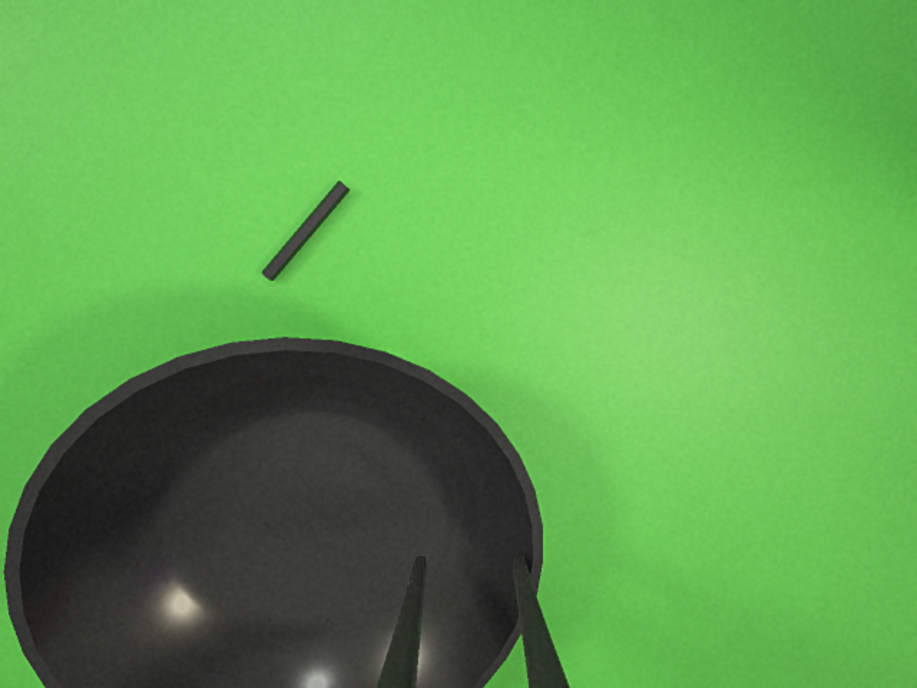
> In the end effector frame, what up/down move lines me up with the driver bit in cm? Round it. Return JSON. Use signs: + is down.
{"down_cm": -9}
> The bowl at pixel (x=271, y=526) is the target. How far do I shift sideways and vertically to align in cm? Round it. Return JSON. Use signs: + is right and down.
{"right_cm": -6, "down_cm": 0}
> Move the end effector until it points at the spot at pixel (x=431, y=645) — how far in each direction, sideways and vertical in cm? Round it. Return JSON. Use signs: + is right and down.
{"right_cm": -1, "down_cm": 4}
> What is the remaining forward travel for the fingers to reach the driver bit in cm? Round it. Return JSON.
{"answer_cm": 2}
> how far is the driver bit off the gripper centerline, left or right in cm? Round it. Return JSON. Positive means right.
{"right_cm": -4}
